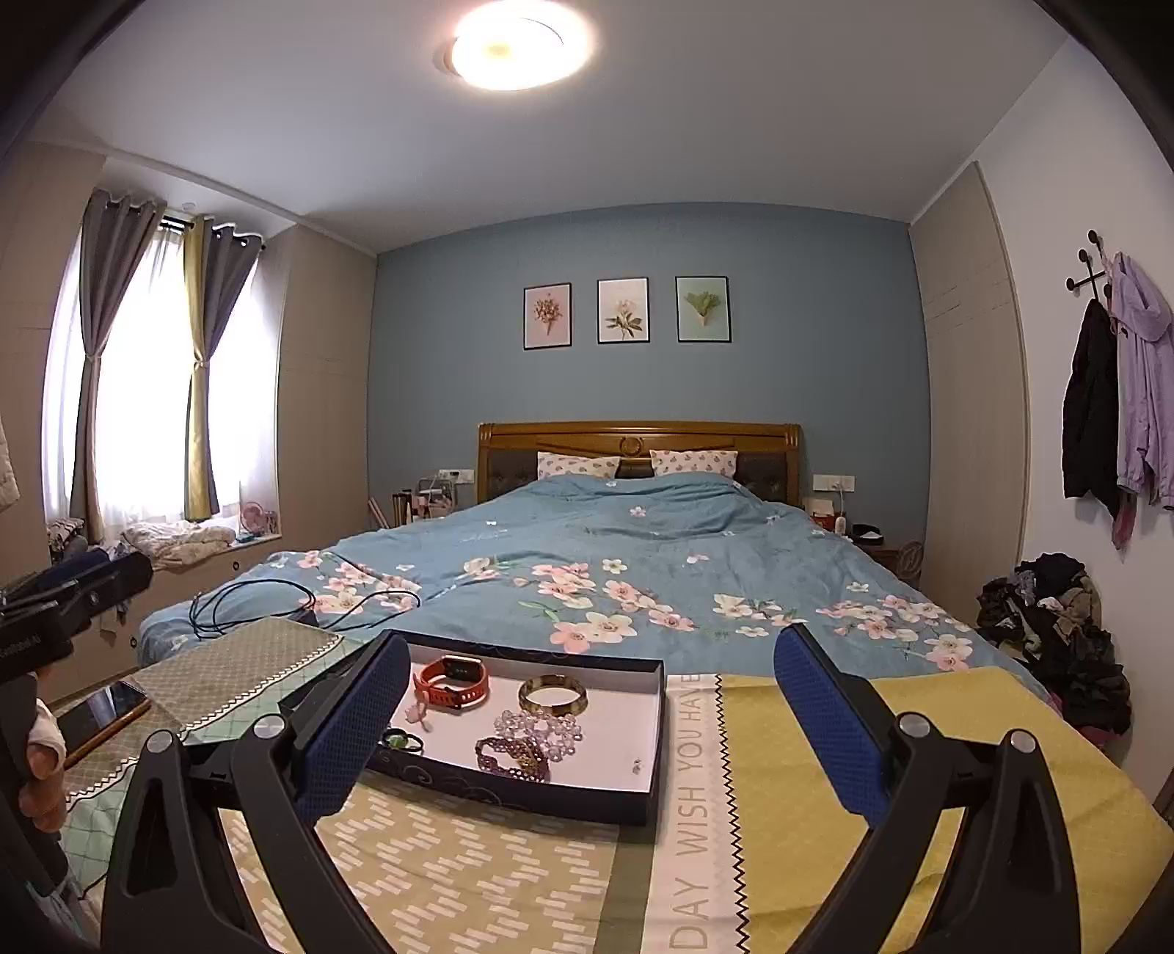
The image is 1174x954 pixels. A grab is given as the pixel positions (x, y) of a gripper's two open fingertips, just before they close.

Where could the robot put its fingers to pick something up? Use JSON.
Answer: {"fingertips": [[405, 691], [497, 682]]}

